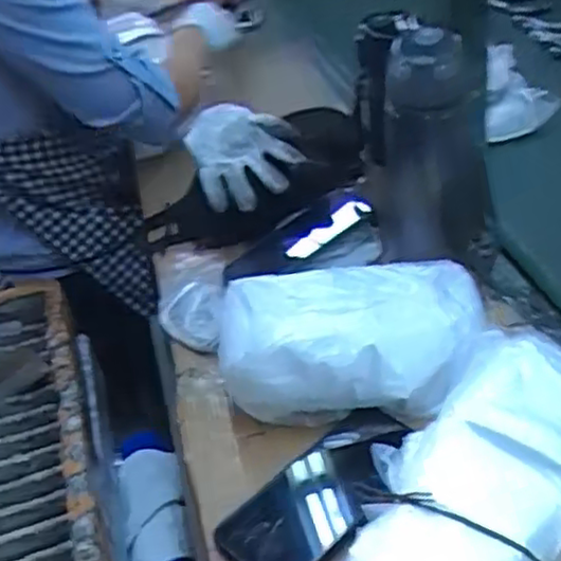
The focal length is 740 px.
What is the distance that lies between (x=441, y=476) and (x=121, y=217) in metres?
0.717

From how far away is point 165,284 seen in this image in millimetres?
775

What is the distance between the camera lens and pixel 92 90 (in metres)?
0.964

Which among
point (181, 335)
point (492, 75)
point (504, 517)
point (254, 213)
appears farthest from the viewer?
point (492, 75)

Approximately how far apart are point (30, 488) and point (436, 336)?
1.486ft

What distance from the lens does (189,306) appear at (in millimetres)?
731

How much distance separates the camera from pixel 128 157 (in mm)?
1056

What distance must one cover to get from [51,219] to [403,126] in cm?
61.3

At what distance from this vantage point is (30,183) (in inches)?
41.53

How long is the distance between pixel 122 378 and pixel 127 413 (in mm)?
66

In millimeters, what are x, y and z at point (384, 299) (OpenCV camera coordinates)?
(86, 15, 602)

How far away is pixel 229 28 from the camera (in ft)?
4.306

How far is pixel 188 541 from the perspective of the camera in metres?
0.851

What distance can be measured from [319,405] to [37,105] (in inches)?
24.04

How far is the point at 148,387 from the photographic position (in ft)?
4.293

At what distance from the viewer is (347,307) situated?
1.958 feet

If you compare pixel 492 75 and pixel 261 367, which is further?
pixel 492 75

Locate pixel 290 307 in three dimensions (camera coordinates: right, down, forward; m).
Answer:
(0.009, 0.022, 0.602)

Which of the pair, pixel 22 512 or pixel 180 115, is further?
pixel 180 115

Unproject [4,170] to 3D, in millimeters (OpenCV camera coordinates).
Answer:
(-363, -142, 1039)

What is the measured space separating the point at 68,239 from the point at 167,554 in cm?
46.5

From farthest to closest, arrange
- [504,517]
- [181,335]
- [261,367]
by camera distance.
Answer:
[181,335] > [261,367] > [504,517]

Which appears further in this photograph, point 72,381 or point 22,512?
point 72,381
